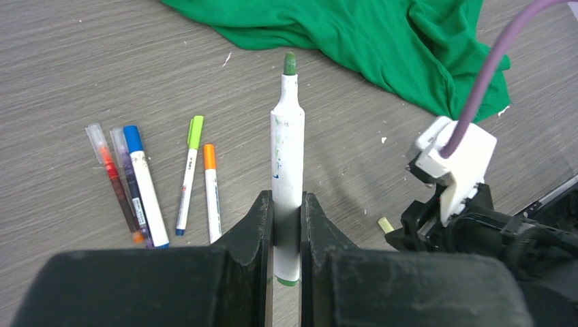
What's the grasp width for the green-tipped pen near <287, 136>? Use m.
About 0.012m.
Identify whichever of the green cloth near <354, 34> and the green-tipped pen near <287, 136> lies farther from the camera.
It's the green cloth.
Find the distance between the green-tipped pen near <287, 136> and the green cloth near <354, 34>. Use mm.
Around 345mm.
